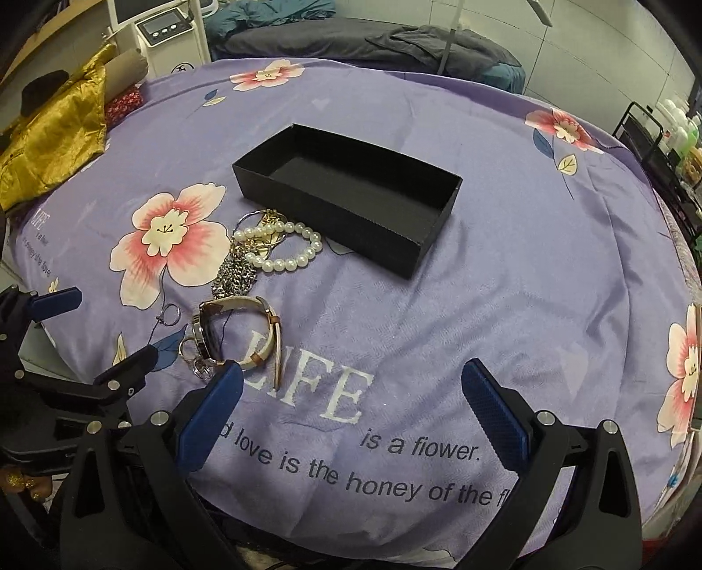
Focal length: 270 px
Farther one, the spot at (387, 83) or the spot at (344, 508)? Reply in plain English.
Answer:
That's the spot at (387, 83).
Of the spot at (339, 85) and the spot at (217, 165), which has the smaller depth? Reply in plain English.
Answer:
Should be the spot at (217, 165).
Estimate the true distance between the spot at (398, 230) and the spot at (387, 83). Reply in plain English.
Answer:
Close to 37.0 centimeters.
